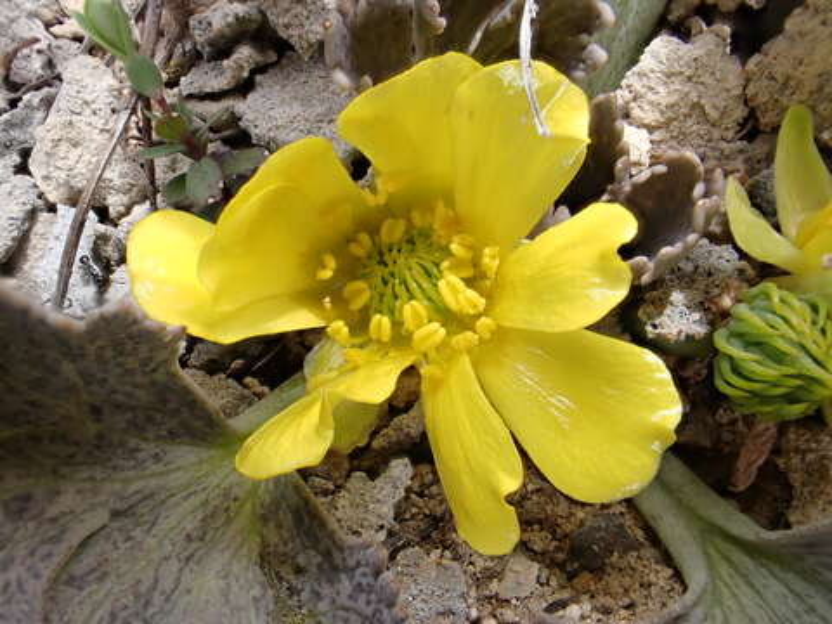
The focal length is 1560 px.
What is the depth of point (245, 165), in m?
0.12
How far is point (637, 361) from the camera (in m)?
0.10
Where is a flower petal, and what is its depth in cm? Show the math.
Location: (583, 408)
Opposite edges: (484, 344), (659, 458)
Apparent size = √((659 − 484)² + (458 − 344)²) = 209 px
Real size ≈ 1.4 cm
Distance from the camera = focal length × real size ÷ apparent size = 1560 × 1.4 ÷ 209 = 10.4 cm
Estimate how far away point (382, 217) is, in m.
0.12
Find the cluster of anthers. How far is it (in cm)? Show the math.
Location: (409, 288)
Opposite edges: (325, 305), (496, 271)
Apparent size = √((496 − 325)² + (305 − 271)²) = 174 px
Real size ≈ 1.3 cm
Distance from the camera = focal length × real size ÷ apparent size = 1560 × 1.3 ÷ 174 = 11.7 cm
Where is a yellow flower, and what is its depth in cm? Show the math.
Location: (435, 293)
Opposite edges: (155, 215), (675, 423)
Apparent size = √((675 − 155)² + (423 − 215)²) = 560 px
Real size ≈ 3.8 cm
Distance from the camera = focal length × real size ÷ apparent size = 1560 × 3.8 ÷ 560 = 10.6 cm
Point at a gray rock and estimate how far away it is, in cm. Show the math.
Location: (85, 141)
Opposite edges: (80, 56), (94, 203)
Apparent size = √((94 − 80)² + (203 − 56)²) = 148 px
Real size ≈ 1.2 cm
Distance from the camera = focal length × real size ÷ apparent size = 1560 × 1.2 ÷ 148 = 12.6 cm
